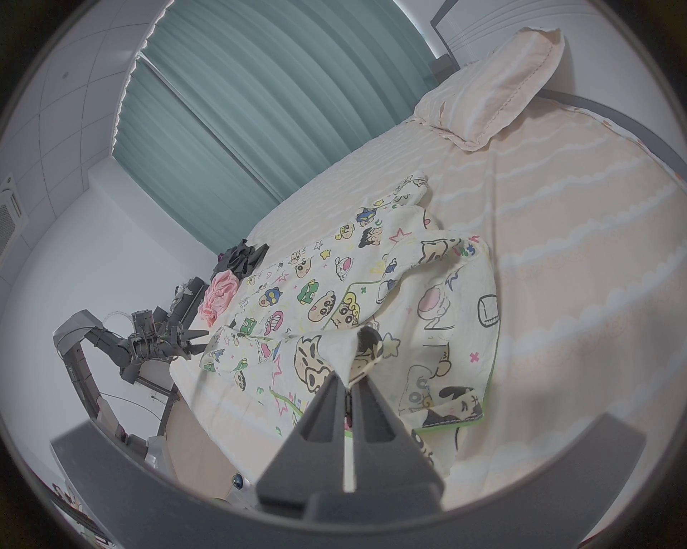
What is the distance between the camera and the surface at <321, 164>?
~142.2 cm
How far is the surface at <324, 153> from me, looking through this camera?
~134.2 cm
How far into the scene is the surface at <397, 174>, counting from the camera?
~40.2 cm
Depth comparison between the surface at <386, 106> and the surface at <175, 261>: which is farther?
the surface at <175, 261>
